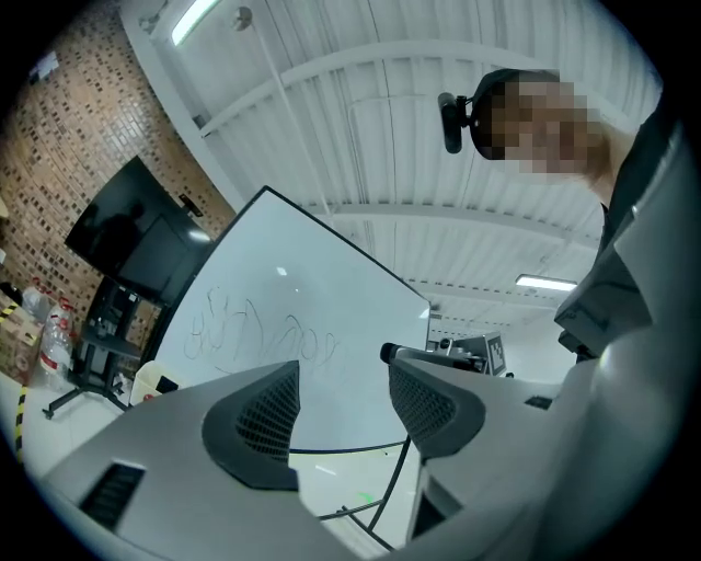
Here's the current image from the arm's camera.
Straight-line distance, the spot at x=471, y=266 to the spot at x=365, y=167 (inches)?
89.7
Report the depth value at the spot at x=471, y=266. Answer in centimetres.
237.8
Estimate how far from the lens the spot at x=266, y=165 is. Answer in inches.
70.2
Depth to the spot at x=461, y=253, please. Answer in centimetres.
220.2
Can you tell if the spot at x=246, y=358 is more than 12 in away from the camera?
yes
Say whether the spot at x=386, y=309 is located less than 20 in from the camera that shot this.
no
